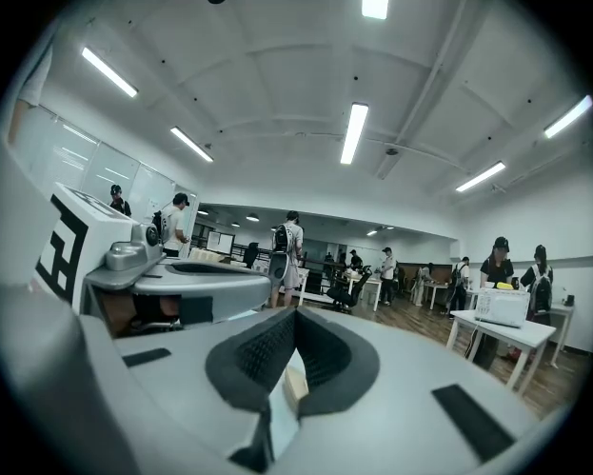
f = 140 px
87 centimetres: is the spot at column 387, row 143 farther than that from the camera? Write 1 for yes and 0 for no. 1
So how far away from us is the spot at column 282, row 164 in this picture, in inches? Roughly 144.7 inches from the viewpoint.
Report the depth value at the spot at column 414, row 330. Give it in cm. That's 185.1 centimetres.
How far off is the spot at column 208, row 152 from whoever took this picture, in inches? I'd say 136.0 inches.
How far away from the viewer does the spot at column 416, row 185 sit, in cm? Depth: 311.2 centimetres.
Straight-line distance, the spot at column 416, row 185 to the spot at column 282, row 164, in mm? It's about 3760 millimetres.
